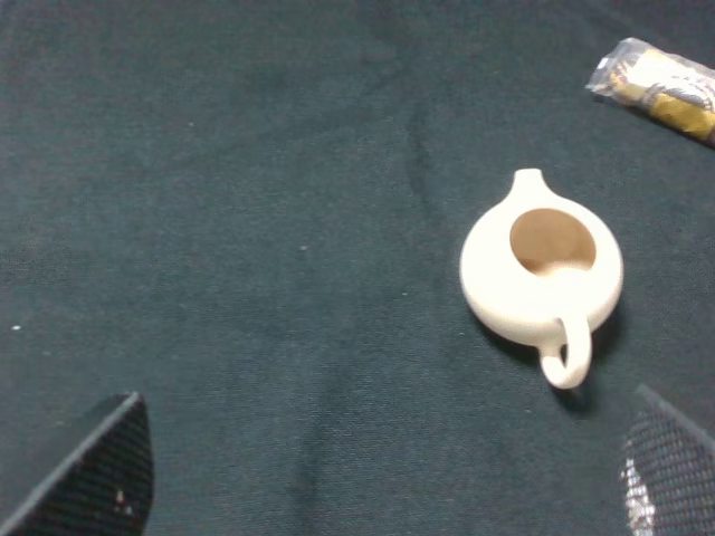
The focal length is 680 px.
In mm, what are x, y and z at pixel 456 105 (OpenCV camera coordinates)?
(66, -119, 484)

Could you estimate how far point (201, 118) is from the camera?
1.525 ft

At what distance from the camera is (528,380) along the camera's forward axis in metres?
0.37

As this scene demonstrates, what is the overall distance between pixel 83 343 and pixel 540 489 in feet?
0.83

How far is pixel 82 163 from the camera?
1.438ft

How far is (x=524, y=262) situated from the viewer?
39.8 cm

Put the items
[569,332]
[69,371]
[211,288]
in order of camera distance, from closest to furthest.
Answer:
[569,332], [69,371], [211,288]

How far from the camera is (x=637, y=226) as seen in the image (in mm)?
432

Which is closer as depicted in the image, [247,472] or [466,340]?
[247,472]

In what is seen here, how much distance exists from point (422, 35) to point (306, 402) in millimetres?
308

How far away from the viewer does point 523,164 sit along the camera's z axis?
0.46 metres

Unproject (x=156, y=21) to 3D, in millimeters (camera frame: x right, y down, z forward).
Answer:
(-155, -189, 514)

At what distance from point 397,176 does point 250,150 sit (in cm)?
9.9

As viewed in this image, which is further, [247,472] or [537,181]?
[537,181]

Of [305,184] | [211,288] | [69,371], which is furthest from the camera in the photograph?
[305,184]

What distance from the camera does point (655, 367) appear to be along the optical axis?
0.38 meters

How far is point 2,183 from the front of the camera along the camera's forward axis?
0.43 m

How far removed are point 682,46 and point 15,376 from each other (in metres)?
0.51

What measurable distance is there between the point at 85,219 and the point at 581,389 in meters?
0.31

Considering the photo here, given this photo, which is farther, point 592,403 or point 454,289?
point 454,289

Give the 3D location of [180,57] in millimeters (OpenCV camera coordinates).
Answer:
(-133, -156, 496)

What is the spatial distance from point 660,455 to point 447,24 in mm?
484

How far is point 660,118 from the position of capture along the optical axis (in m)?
0.48
